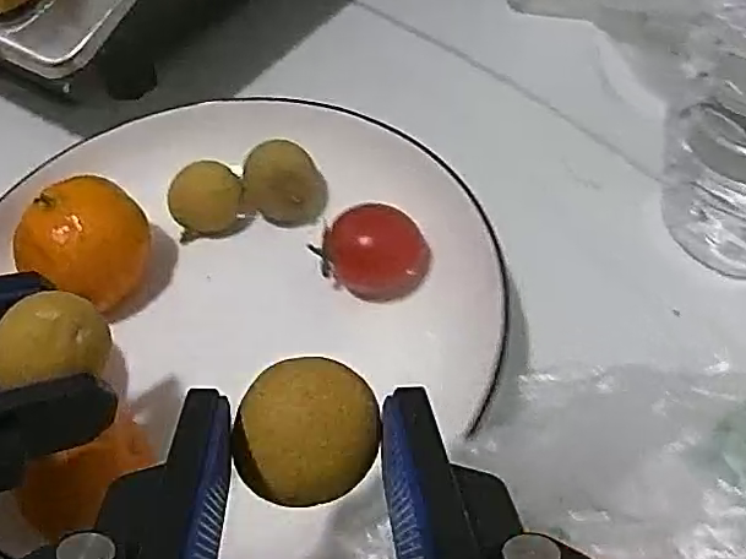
Horizontal centring requires the white plate seen at 241,302 to move toward the right.
Since the orange seen at 85,235 won't move, the red tomato seen at 371,247 must go to the left in the image to meet it.
